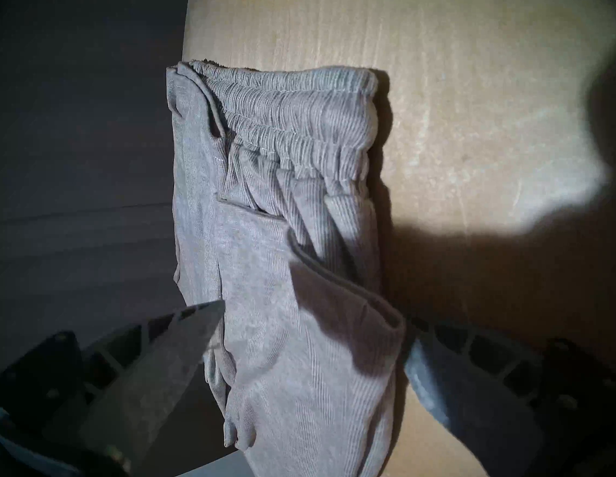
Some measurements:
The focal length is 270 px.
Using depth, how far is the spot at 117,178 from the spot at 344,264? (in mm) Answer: 987 millimetres
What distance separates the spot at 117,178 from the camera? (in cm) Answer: 81.7 centimetres
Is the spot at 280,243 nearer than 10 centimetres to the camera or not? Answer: no
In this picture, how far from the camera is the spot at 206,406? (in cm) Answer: 181.2 centimetres
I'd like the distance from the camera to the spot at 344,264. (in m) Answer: 0.105 metres
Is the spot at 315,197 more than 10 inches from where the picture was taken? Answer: no
